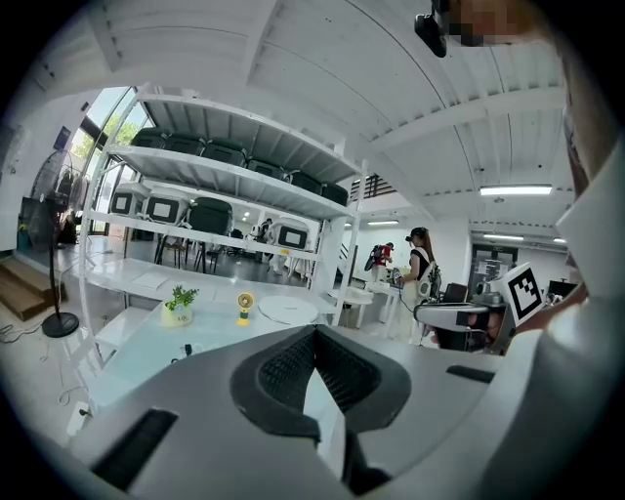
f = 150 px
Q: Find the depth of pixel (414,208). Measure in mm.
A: 3617 mm.
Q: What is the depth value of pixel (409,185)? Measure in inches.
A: 108.9 in.
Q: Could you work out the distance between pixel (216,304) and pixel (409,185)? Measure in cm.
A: 383.5 cm.
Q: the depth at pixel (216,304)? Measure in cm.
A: 73.8 cm.
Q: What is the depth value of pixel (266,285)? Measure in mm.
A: 1397 mm.
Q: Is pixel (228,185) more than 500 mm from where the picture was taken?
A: Yep.
